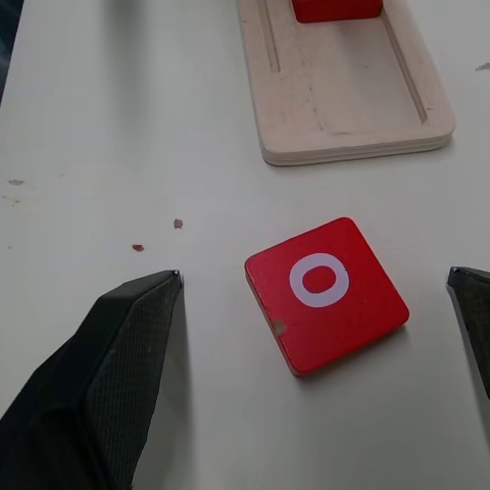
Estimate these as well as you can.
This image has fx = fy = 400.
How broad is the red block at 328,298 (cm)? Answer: 3.1 cm
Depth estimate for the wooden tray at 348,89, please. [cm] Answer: 13.5 cm
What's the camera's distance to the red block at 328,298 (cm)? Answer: 9.8 cm
